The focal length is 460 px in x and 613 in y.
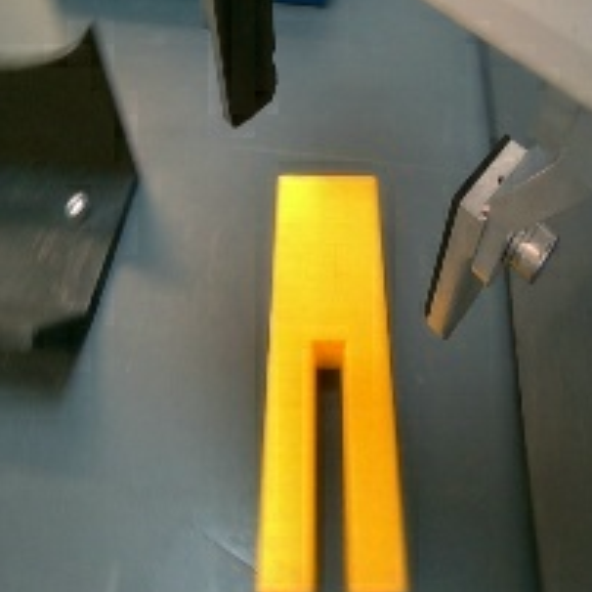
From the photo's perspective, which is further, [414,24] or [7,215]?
[414,24]

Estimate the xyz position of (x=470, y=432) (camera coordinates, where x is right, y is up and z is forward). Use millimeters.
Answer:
(78, -45, 201)

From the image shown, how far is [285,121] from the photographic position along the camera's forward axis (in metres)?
0.289

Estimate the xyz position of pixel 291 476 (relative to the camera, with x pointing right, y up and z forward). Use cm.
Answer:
(-0.2, -5.1, 17.6)

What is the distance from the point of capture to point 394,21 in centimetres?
33.2

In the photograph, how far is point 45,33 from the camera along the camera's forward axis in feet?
1.101

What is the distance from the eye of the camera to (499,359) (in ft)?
0.705

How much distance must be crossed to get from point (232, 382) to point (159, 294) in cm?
5.5

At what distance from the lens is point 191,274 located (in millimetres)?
241

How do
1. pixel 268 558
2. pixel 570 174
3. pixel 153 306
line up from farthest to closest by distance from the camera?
pixel 153 306 → pixel 268 558 → pixel 570 174

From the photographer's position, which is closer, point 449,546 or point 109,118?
point 449,546

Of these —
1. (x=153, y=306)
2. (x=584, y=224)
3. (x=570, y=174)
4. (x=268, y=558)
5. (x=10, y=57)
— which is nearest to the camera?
(x=570, y=174)

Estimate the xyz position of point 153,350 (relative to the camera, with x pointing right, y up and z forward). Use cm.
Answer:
(-6.8, -1.9, 22.3)

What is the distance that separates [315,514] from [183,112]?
209 mm

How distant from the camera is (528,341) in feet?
0.670

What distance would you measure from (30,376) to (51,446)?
0.031 m

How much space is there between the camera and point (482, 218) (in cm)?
10.9

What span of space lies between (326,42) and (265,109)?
69 mm

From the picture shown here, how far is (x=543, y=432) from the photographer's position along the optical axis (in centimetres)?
18.5

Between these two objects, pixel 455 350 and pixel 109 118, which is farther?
pixel 109 118

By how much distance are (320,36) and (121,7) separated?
0.154 meters

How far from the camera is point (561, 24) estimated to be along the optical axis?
6.1 centimetres

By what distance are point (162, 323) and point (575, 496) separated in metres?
0.187
